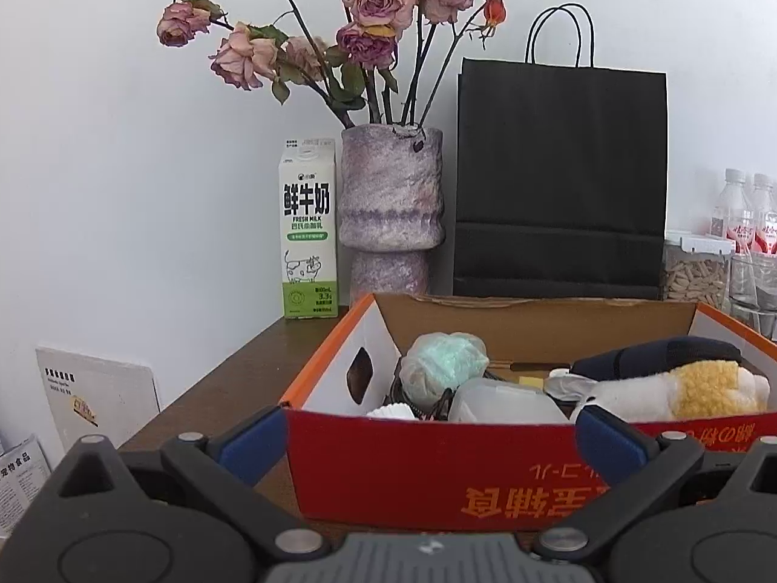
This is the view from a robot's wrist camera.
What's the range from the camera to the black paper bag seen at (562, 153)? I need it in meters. 0.480 meters
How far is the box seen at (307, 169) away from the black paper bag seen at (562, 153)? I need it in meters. 0.302 meters
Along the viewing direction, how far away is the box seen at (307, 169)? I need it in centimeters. 51.9 centimeters
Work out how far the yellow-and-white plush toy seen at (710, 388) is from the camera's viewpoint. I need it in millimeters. 197 millimeters
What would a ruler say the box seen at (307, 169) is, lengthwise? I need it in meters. 0.225 meters
